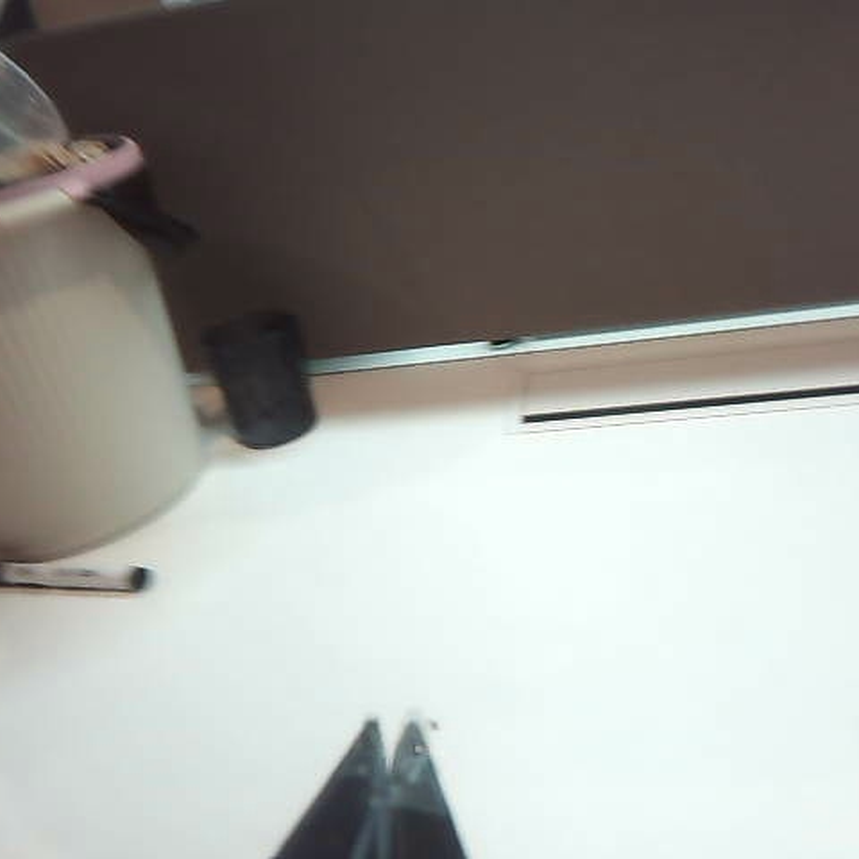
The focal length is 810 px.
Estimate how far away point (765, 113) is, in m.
0.637
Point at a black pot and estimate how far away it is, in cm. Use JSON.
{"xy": [262, 376], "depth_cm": 67.2}
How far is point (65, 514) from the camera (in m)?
0.579
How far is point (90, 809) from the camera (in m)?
0.395
